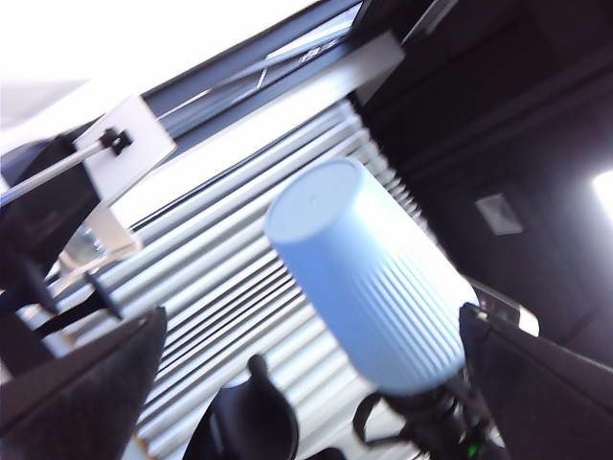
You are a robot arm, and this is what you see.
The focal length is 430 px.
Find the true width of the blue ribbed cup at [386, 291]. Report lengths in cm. 7.8 cm
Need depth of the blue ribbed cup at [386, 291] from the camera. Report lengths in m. 0.236 m
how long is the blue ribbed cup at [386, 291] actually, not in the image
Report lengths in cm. 15.0 cm
